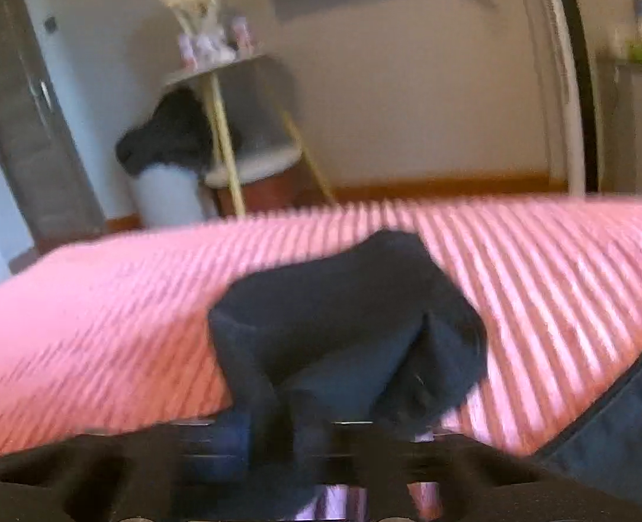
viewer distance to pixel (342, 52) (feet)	5.3
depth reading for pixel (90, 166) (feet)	7.5
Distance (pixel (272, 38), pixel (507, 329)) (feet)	5.7
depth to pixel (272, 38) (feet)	5.5
